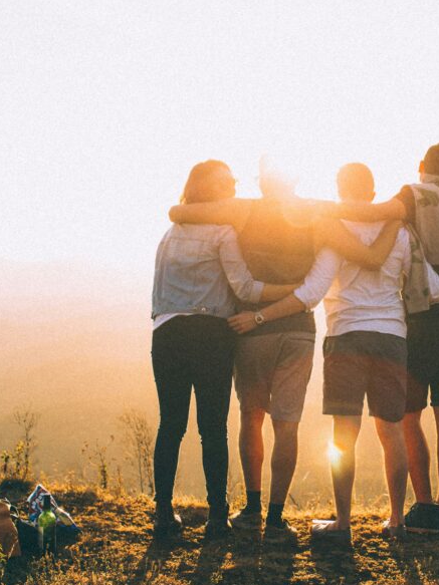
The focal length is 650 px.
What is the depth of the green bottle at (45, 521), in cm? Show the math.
Edges: (46, 494), (46, 554)
Real span ≈ 36.3 cm
Span in the image = 554 - 494 = 60 px
Depth = focal length × real span / span in the image = 650 × 36.3 / 60 = 393.2 cm
